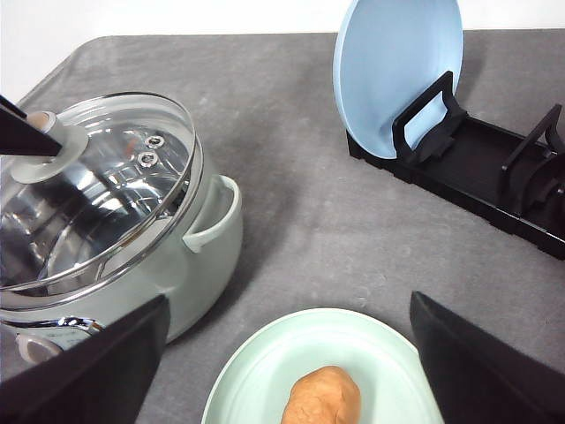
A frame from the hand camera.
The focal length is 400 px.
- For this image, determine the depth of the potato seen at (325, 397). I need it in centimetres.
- 29.3 centimetres
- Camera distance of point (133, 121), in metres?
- 0.435 metres
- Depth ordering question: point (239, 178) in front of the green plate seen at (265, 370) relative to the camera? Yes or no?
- no
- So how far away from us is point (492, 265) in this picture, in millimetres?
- 387 millimetres
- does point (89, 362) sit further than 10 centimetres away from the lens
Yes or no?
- no
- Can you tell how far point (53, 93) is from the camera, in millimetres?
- 808 millimetres
